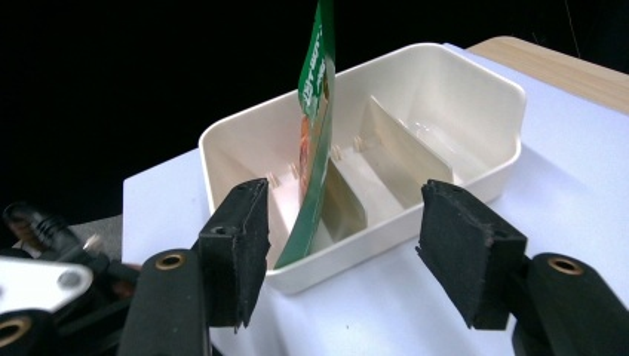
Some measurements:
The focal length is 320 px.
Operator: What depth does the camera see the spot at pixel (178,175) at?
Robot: Roughly 39.7 cm.
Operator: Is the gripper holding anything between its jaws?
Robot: No, the jaws are open and don't appear to be gripping anything.
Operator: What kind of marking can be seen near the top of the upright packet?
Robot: It has white lettering printed on a green background.
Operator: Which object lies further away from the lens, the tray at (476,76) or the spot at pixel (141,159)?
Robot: The spot at pixel (141,159).
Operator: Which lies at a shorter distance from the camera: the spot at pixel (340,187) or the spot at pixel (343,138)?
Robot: The spot at pixel (340,187).
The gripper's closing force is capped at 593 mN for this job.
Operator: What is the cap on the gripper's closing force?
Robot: The closing force is capped at 593 mN.
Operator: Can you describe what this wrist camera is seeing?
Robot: A cream plastic container with dividers inside sits on a pale surface, with a thin green packet standing upright in it. Two black gripper jaws reach in from the lower part of the view, and the background behind the table is very dark.
